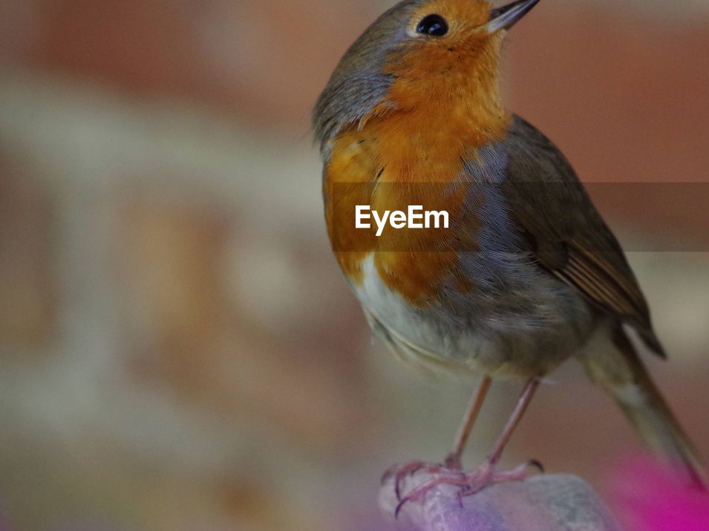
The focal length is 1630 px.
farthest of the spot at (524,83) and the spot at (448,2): The spot at (524,83).
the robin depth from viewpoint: 13.9in.
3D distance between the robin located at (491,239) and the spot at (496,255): 0.2in.
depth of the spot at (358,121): 14.0in.
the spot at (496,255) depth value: 14.1in.
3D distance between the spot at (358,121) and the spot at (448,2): 1.4in.
